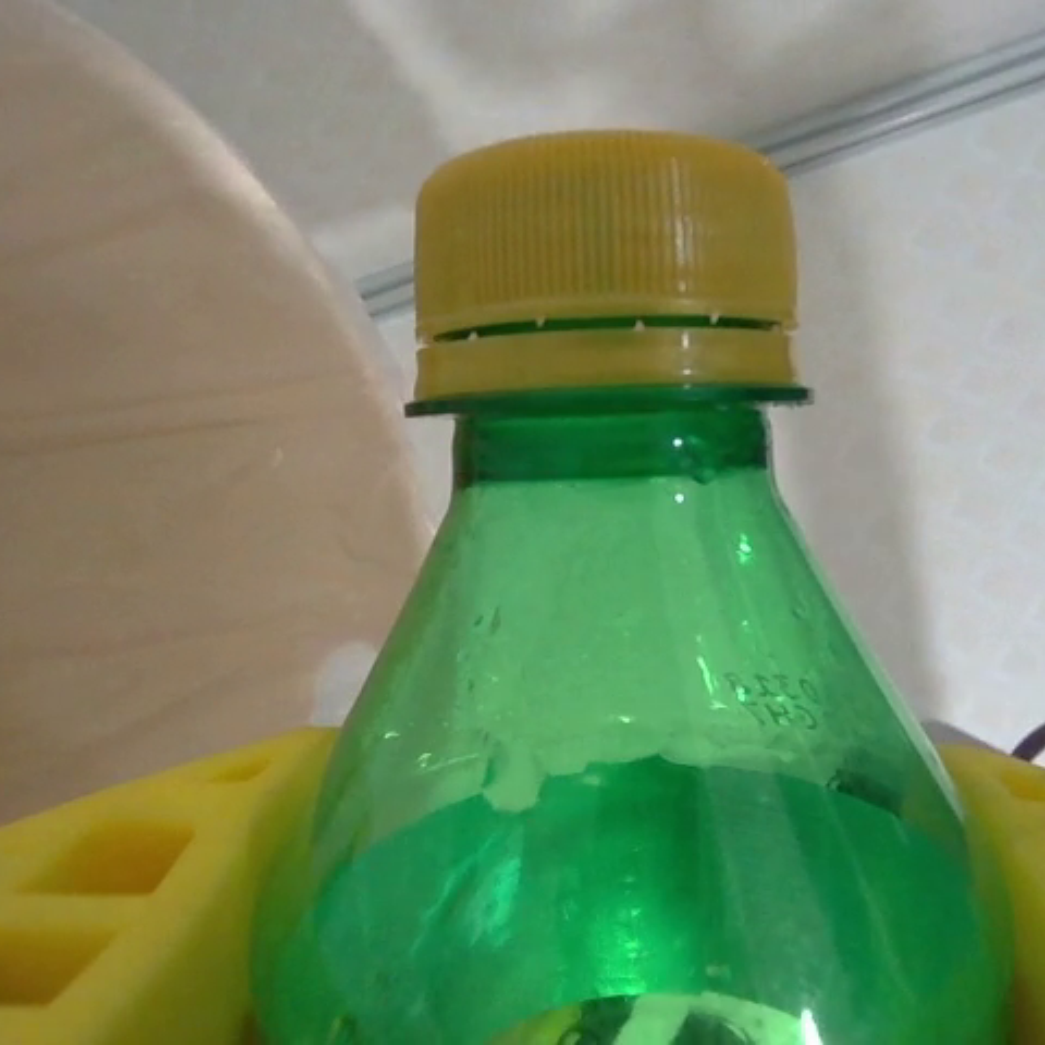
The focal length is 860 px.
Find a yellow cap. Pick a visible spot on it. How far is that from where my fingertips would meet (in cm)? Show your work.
Where the fingertips would meet: at (637, 784), depth ≈ 9.5 cm
Yellow cap: at (551, 234), depth ≈ 7.0 cm
Ahead = object depth − fingertip depth = 7.0 − 9.5 = -2.5 cm
Right of the fingertips ≈ -0.7 cm
Down from the fingertips ≈ -5.3 cm
Distance = √(ahead² + right² + down²) = √((-2.5)² + (-0.7)² + (-5.3)²) = 5.9 cm
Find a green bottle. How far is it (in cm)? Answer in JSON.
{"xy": [634, 804], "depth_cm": 6.0}
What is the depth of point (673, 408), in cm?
7.0
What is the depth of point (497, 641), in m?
0.067
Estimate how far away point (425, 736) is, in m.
0.066
